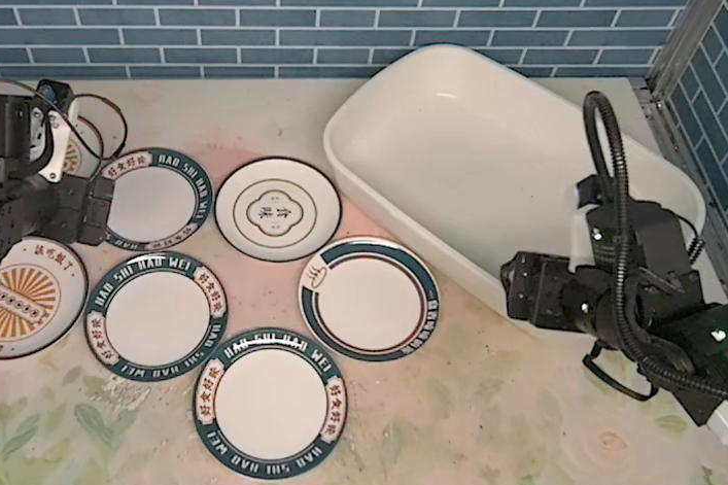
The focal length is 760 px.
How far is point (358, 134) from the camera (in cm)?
110.4
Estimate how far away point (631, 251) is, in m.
0.57
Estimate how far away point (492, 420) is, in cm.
88.8
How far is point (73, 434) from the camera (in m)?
0.88
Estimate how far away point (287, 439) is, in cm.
86.2
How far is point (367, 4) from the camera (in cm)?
114.8
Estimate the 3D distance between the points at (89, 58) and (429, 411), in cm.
75.5
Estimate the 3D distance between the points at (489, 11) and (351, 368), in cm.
59.0
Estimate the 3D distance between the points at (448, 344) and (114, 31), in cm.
68.6
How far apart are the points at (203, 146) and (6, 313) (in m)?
0.37
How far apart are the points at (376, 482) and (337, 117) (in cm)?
47.6
